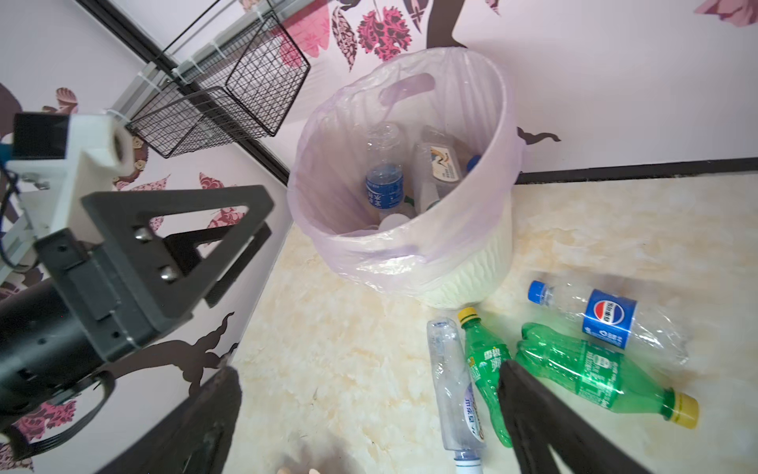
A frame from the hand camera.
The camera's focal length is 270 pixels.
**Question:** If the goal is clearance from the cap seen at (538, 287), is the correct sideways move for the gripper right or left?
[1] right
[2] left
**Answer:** [2] left

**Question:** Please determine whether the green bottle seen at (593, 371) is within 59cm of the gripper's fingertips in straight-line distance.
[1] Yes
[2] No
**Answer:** [1] Yes

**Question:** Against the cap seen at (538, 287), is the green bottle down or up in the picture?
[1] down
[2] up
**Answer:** [1] down

